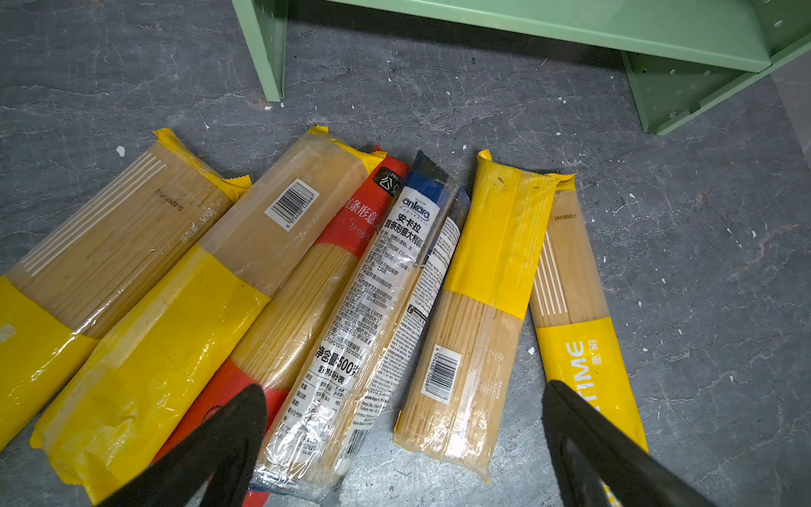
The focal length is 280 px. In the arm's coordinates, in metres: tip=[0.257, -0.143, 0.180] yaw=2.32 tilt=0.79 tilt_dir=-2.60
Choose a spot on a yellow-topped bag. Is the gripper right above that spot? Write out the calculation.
Yellow-topped bag: at (111, 419)
Where the gripper would land: (367, 367)
Gap right in the picture ≈ -0.161 m
Gap up in the picture ≈ -0.026 m
Picture right, in the arm's axes = (cos(yaw), sin(yaw)) = (cos(2.32), sin(2.32)) = (-0.681, 0.732)
Picture up, in the arm's axes = (-sin(yaw), cos(yaw)) = (-0.732, -0.681)
Move = gap right × picture right + gap up × picture up = -0.161 × (-0.681, 0.732) + (-0.026) × (-0.732, -0.681) = (0.129, -0.100) m
Goal = tip + move = (0.257, -0.143) + (0.129, -0.100) = (0.386, -0.243) m
Length of the move = √(0.129² + (-0.100)²) = 0.163 m
Lined up (within 0.02 m)? 0.163 ≥ 0.02, so no
